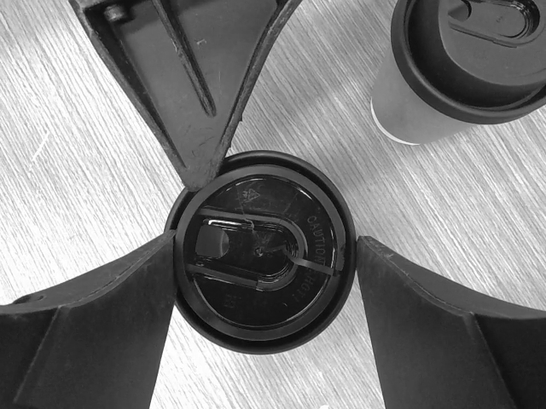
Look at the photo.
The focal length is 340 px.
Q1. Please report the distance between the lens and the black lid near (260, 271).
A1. About 148 mm.

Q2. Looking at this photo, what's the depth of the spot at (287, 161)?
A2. About 150 mm.

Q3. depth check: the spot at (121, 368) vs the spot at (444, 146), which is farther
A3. The spot at (444, 146).

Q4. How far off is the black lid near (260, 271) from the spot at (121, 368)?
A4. About 68 mm.

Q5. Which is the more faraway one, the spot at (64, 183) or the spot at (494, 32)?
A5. The spot at (64, 183).

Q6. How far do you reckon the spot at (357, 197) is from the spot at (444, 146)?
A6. About 77 mm.

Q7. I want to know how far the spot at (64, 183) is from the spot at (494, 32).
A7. About 280 mm.

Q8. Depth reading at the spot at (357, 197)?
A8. About 245 mm.

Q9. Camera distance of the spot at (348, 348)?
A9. About 234 mm.

